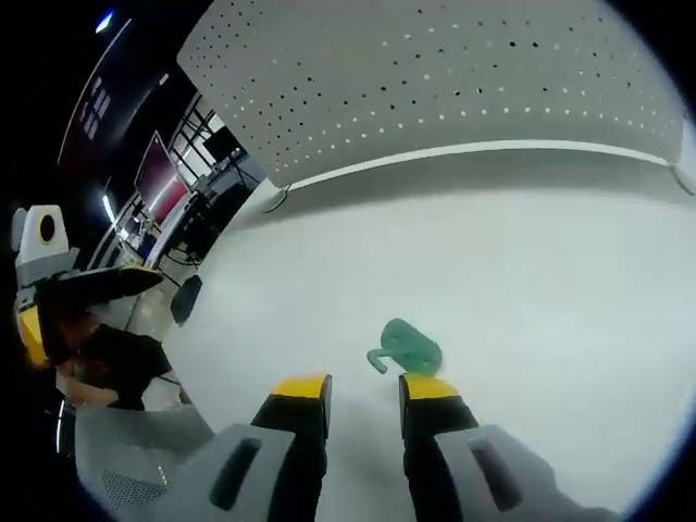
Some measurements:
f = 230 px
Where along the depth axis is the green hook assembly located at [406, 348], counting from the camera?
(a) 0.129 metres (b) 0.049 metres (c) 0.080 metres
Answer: a
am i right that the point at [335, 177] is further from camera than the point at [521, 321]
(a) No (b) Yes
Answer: b
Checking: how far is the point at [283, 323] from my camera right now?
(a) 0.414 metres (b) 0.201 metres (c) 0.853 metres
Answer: b
